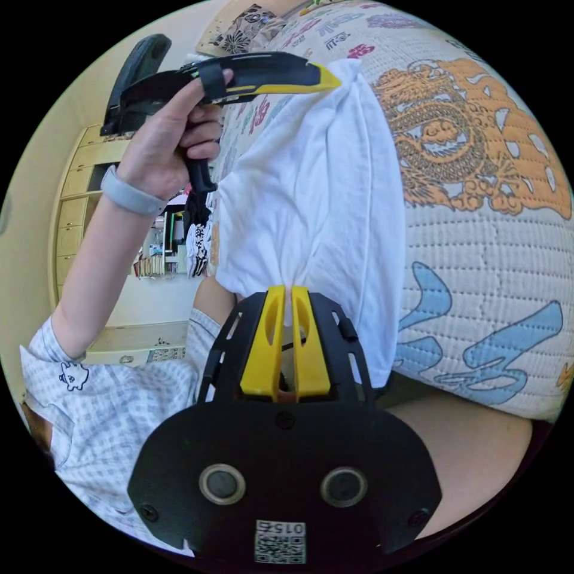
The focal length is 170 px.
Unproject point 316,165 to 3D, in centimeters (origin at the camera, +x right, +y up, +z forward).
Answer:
(3.0, 13.2, 14.4)

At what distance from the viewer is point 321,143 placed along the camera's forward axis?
0.444 feet

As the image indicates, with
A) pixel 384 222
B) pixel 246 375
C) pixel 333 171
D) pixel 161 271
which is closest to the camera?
pixel 246 375

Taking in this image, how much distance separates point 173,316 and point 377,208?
3.277m

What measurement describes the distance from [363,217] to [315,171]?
0.262 ft

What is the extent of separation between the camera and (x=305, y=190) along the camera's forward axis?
0.157 meters

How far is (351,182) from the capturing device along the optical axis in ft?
0.390

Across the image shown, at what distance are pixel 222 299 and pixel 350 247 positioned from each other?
0.495m

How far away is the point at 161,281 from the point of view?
231.2 centimetres

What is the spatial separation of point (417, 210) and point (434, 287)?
1.97 inches

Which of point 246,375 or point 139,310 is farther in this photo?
point 139,310

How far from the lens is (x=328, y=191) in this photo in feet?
0.458

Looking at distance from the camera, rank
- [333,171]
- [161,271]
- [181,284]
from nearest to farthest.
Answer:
[333,171]
[161,271]
[181,284]

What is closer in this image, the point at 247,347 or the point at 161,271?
the point at 247,347

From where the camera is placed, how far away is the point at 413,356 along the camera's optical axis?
0.095m

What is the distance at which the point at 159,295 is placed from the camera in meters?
2.347

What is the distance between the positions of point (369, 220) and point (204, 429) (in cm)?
15.0

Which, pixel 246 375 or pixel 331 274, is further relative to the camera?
pixel 331 274

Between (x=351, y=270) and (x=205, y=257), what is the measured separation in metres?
0.709

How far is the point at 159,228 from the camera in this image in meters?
1.941

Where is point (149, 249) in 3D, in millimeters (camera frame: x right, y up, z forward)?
(-2163, 674, 2042)

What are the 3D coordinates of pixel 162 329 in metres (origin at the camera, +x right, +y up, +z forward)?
(-2.080, -0.619, 2.289)

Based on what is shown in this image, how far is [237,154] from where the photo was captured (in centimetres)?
38.3
